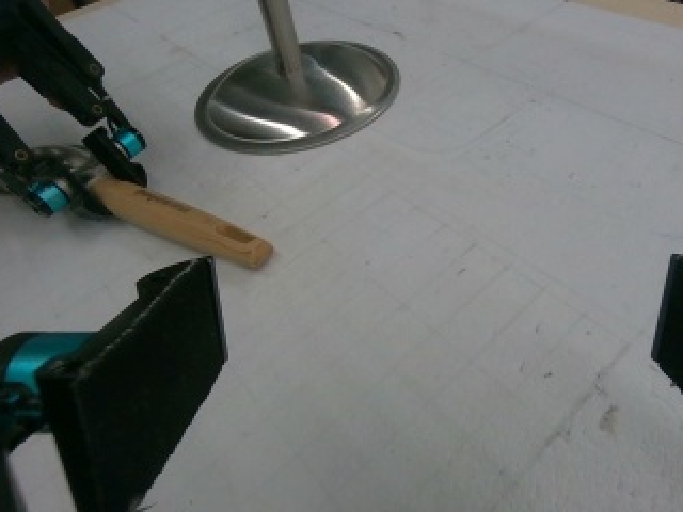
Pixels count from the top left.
Need depth of the wooden handle at (141,208) from the camera.
1: 242 mm
2: 110 mm
3: 74 mm
4: 163 mm
-> 1
Not the length, the width: how wide is the wooden handle at (141,208)?
1: 34 mm
2: 68 mm
3: 17 mm
-> 3
